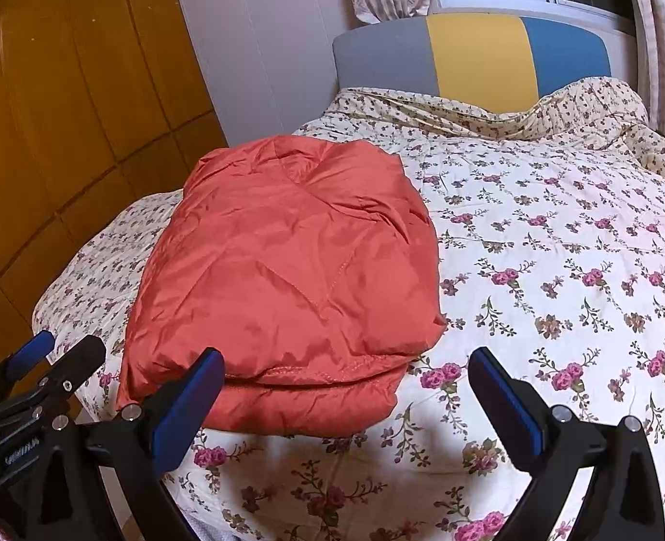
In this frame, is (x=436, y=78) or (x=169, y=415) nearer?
(x=169, y=415)

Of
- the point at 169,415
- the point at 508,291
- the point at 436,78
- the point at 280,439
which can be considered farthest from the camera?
the point at 436,78

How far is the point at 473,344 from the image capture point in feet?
0.709

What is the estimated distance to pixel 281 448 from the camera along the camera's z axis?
0.615ft

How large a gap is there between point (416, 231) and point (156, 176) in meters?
1.539

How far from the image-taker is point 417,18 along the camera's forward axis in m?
0.803

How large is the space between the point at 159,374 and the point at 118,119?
1.508m

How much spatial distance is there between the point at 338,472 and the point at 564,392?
17.4cm

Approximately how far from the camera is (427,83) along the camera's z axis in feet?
2.928

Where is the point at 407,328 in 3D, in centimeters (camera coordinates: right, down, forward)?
(4.4, 3.5, 17.1)

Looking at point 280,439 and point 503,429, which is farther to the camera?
point 280,439

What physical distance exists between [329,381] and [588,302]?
248 millimetres

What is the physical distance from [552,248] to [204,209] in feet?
1.189

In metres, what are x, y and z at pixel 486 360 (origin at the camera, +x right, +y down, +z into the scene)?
(0.055, 0.032, 0.093)

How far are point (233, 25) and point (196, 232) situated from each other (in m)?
1.734

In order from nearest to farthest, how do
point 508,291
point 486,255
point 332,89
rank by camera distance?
1. point 508,291
2. point 486,255
3. point 332,89

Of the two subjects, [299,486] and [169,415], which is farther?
[299,486]

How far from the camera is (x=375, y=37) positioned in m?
0.883

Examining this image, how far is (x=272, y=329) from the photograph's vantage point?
163 millimetres

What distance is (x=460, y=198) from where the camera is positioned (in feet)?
1.261

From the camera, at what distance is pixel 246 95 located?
150.8cm

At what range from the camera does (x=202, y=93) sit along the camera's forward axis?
4.921 feet

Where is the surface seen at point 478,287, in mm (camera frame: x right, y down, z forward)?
(138, 16, 261)
